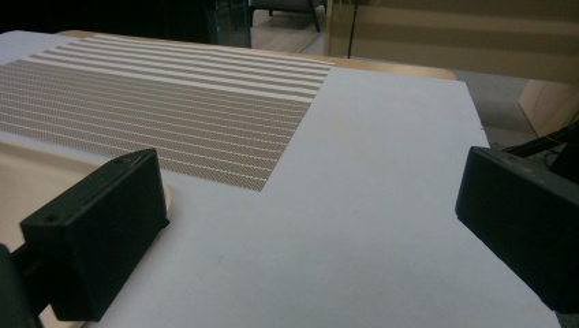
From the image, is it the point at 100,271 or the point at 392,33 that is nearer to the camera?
the point at 100,271

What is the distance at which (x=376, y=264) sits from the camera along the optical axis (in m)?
0.173

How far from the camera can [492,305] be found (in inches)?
6.01

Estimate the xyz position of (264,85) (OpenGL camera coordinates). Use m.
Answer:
(-0.031, 0.099, -0.377)

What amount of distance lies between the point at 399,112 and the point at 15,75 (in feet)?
1.628

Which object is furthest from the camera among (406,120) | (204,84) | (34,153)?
(204,84)

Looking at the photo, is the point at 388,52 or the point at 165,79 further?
the point at 388,52

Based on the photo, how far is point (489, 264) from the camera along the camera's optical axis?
172 mm

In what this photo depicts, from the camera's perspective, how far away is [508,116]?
69.71 inches

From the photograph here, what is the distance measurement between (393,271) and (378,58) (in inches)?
57.48

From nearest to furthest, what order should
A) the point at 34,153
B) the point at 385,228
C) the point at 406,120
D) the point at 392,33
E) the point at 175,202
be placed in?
1. the point at 385,228
2. the point at 175,202
3. the point at 34,153
4. the point at 406,120
5. the point at 392,33

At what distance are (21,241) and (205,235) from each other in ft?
0.369

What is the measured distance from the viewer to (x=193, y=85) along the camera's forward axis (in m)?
0.375

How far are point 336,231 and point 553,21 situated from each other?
158.1 cm

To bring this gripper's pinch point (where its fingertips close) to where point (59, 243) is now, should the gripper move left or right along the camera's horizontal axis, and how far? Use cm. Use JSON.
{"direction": "left", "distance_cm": 5.3}

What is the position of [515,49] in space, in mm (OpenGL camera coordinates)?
(995, 500, -1293)

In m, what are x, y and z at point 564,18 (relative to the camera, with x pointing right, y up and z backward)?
(1.103, 0.582, -1.186)

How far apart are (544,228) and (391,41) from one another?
1521 mm

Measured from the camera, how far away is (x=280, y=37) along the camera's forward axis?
295.4 centimetres

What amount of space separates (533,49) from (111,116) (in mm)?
1636

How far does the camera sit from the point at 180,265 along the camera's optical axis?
0.173 meters

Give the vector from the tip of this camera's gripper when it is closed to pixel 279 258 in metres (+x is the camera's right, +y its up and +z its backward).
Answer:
(-0.015, -0.050, -0.064)

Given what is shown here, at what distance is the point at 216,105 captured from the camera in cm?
33.1

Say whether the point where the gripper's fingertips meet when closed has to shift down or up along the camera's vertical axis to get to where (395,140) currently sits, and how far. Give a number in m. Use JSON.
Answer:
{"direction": "up", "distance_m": 0.029}

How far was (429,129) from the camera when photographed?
0.292m

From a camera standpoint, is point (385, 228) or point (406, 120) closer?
point (385, 228)

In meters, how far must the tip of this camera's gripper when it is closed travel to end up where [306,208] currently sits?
0.100
